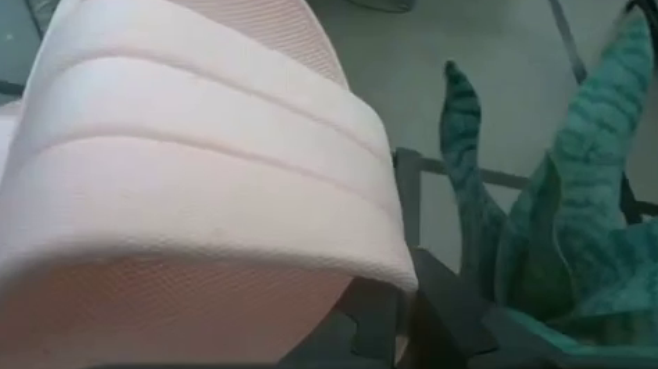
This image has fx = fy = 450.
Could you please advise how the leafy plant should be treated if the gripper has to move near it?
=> Gently, without bending its leaves
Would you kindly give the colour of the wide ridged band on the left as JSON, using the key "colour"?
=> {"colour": "pale pink"}
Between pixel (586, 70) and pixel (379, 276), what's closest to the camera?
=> pixel (379, 276)
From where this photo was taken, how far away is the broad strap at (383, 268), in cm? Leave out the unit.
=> 9.0
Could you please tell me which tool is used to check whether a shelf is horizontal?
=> A spirit level
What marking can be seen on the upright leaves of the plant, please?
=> Dark wavy cross-bands
